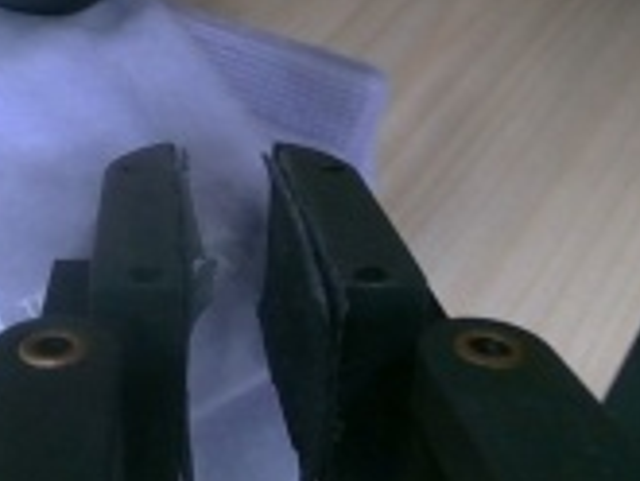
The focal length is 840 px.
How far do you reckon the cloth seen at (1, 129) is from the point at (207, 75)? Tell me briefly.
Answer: My estimate is 3.0 cm.
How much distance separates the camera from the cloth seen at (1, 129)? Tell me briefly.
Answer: Its depth is about 9.2 cm.
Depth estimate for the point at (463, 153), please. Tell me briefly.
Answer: 17.4 cm or so.
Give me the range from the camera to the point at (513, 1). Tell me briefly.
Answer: Roughly 18.8 cm.
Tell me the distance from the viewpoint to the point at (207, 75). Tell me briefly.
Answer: Around 11.1 cm.
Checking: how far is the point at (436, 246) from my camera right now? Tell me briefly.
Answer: I'd say 16.7 cm.
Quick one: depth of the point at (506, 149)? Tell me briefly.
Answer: The point at (506, 149) sits about 18.0 cm away.
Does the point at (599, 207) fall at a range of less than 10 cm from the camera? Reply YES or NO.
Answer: NO
